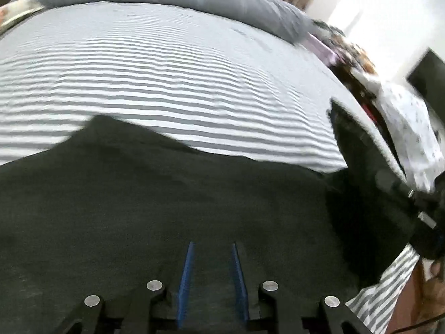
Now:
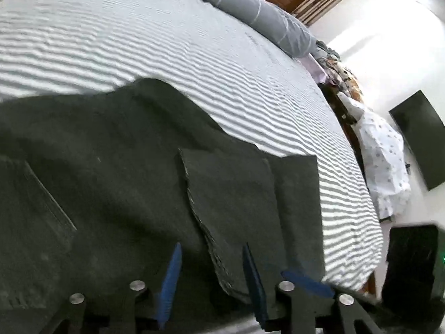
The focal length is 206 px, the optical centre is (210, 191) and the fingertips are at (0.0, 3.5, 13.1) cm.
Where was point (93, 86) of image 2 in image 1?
[47, 140]
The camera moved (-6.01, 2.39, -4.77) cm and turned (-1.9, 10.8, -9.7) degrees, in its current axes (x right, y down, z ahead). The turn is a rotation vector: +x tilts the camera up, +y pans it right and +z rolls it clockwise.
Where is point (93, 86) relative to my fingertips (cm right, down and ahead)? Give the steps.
Match in image 1: (47, 140)
Lens distortion: too large to triangulate
Depth: about 17.2 cm
Right of the camera: about -12.4 cm
Down from the camera: about -11.2 cm
Offset = (right, down, depth) - fingertips = (-12.4, -11.2, 17.2) - (0.0, 3.5, 13.1) = (-12.4, -14.7, 4.1) cm
Between the fingers? no
